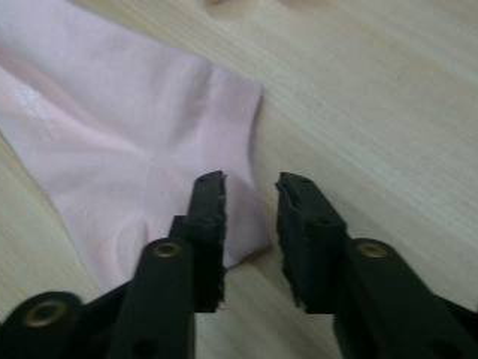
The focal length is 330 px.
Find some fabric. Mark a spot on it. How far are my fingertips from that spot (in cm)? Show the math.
Where the fingertips would meet: at (249, 198), depth ≈ 11.2 cm
Fabric: at (121, 115), depth ≈ 13.7 cm
Ahead = object depth - fingertip depth = 13.7 - 11.2 = 2.5 cm
Right of the fingertips ≈ -5.2 cm
Down from the fingertips ≈ -3.3 cm
Total distance = sqrt(ahead^2 + right^2 + down^2) = sqrt(2.5^2 + (-5.2)^2 + (-3.3)^2) = 6.6 cm
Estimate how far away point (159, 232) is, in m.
0.109
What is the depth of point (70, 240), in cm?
13.2
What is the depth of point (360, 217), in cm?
11.7
